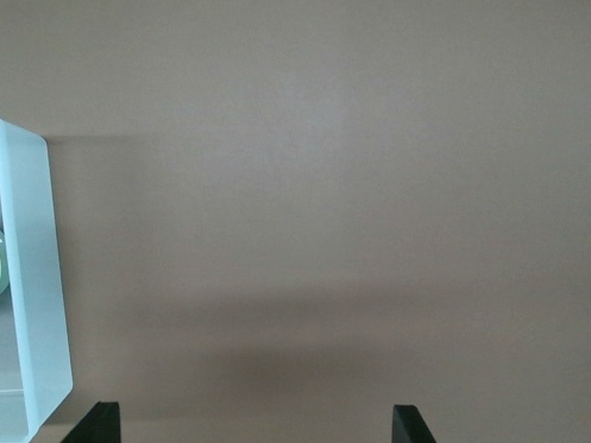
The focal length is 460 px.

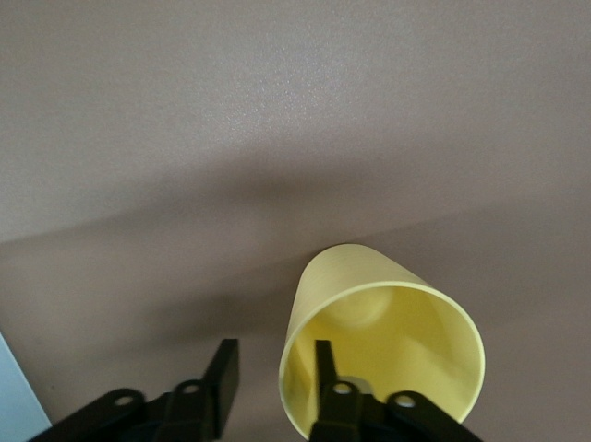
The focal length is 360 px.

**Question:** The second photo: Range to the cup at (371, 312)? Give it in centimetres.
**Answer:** 20.9 centimetres

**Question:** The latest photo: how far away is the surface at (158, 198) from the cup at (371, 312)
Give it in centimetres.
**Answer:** 13.6 centimetres

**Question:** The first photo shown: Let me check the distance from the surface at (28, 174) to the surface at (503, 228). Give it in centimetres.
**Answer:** 52.1 centimetres

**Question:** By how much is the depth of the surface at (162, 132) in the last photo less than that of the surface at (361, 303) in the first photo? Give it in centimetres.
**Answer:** 34.8 centimetres

